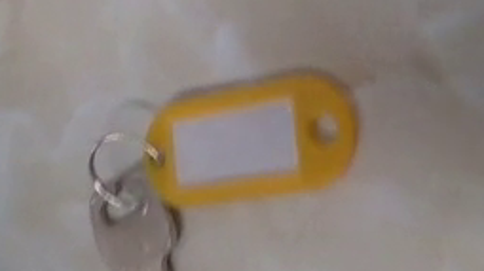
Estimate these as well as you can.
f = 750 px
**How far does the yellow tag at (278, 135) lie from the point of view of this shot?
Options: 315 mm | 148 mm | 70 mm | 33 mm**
148 mm

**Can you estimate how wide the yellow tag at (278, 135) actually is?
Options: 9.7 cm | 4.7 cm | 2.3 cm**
2.3 cm

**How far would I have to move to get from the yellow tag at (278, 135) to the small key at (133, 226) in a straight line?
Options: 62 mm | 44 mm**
44 mm

